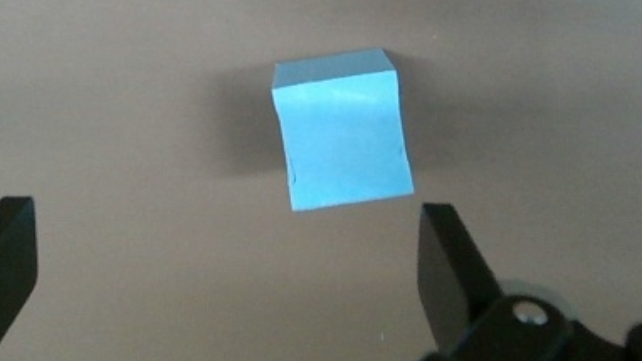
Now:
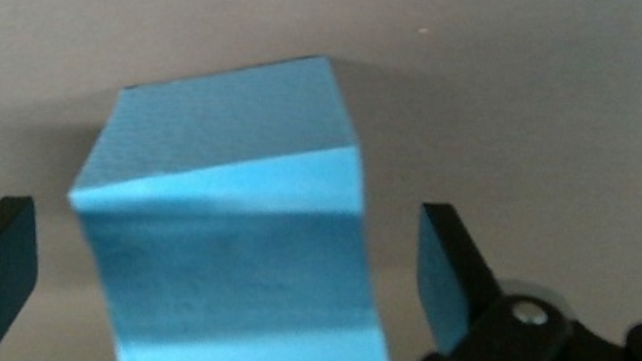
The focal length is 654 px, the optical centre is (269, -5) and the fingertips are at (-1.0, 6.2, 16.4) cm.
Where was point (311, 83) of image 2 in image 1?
[373, 57]
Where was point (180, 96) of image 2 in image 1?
[308, 63]
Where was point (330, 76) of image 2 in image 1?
[383, 55]
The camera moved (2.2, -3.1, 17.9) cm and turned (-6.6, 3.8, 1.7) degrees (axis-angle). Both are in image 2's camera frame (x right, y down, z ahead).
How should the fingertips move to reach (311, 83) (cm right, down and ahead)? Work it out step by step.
Match in image 1: (373, 57)
Lens distortion: small
Without the rotation = (373, 57) rotated by (6.6, -3.8, -1.7) degrees = (329, -21)
Disparity in y = -21 − 83 = -104 px
Pixels from centre = -21 − (-5) = -16 px
Depth = (focal length × move down − pixels from centre × move ahead) ÷ disparity = (654 × (-3.1) − (-16) × 17.9) ÷ (-104) = (-2027.4 − (-286.4)) ÷ (-104) = -1741 ÷ (-104) = 16.7 cm
Right of the camera = (x − centre x) × depth ÷ focal length = (311 − 269) × 16.7 ÷ 654 = 1.1 cm
Down from the camera = (y − centre y) × depth ÷ focal length = (83 − (-5)) × 16.7 ÷ 654 = 2.2 cm
Offset = (right, down, depth) − fingertips = (1.1, 2.2, 16.7) − (-1.0, 6.2, 16.4) = (2.1, -4.0, 0.3) cm
Between the fingers? no
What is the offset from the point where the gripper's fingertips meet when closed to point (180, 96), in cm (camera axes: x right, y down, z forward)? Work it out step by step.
Match in image 1: (308, 63)
Lens distortion: small
Without the rotation = (308, 63) rotated by (6.6, -3.8, -1.7) degrees = (265, -13)
Disparity in y = -13 − 96 = -109 px
Pixels from centre = -13 − (-5) = -8 px
Depth = (focal length × move down − pixels from centre × move ahead) ÷ disparity = (654 × (-3.1) − (-8) × 17.9) ÷ (-109) = (-2027.4 − (-143.2)) ÷ (-109) = -1884.2 ÷ (-109) = 17.3 cm
Right of the camera = (x − centre x) × depth ÷ focal length = (180 − 269) × 17.3 ÷ 654 = -2.4 cm
Down from the camera = (y − centre y) × depth ÷ focal length = (96 − (-5)) × 17.3 ÷ 654 = 2.7 cm
Offset = (right, down, depth) − fingertips = (-2.4, 2.7, 17.3) − (-1.0, 6.2, 16.4) = (-1.4, -3.5, 0.9) cm
Between the fingers? no
